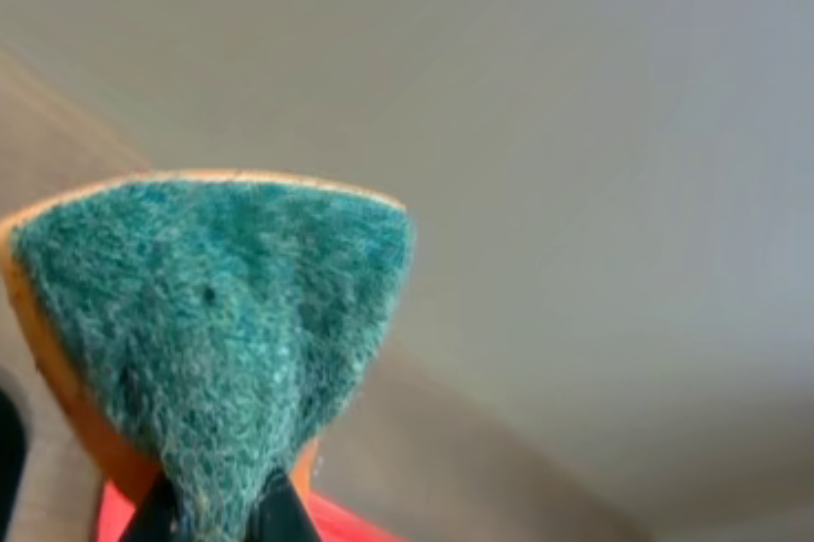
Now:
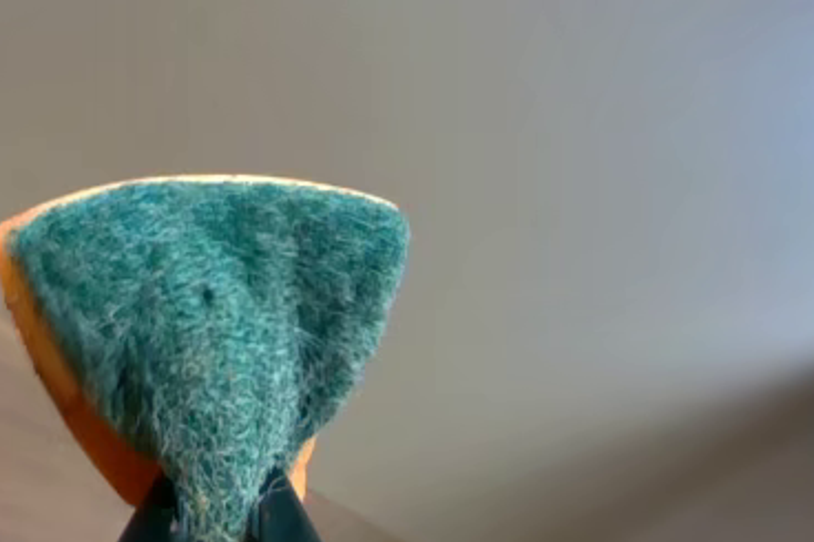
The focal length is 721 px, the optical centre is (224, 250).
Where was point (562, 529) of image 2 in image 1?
[734, 480]
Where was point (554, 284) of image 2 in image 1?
[800, 201]
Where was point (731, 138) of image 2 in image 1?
out of view
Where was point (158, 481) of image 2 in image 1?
on the gripper
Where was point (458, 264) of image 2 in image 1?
[677, 160]
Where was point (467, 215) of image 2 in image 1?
[703, 100]
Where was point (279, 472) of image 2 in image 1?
on the gripper
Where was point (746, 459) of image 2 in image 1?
out of view
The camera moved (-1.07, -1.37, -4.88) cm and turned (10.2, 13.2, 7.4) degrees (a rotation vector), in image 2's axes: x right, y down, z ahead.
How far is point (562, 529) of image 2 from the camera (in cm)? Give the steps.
Match in image 1: (734, 480)
Lens distortion: small
Corrected for the turn = (734, 480) rotated by (-10.2, -13.2, -7.4) degrees = (569, 535)
Shift in x = 569 - 562 = 7 px, too small to triangulate
Depth by eye ~ 101.7 cm
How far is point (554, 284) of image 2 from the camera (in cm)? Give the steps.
Match in image 1: (800, 201)
Lens distortion: too large to triangulate
Depth by eye ~ 68.7 cm
